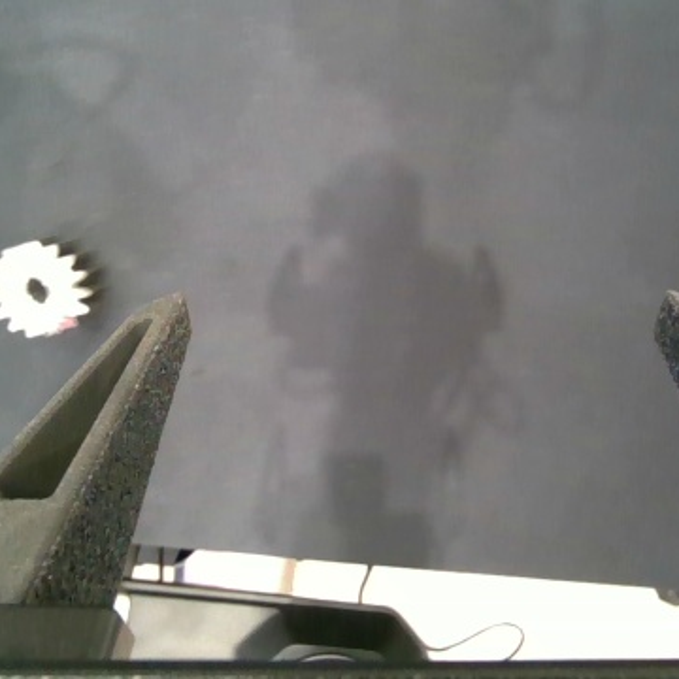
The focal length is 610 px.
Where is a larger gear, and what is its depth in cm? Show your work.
Location: (38, 280)
Edges: (21, 244), (52, 335)
Apparent size = √((52 - 21)² + (335 - 244)²) = 96 px
Real size ≈ 5.0 cm
Depth = focal length × real size / apparent size = 610 × 5.0 / 96 = 31.8 cm
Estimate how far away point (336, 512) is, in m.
0.394
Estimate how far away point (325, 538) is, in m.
0.399
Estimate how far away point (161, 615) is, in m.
0.454
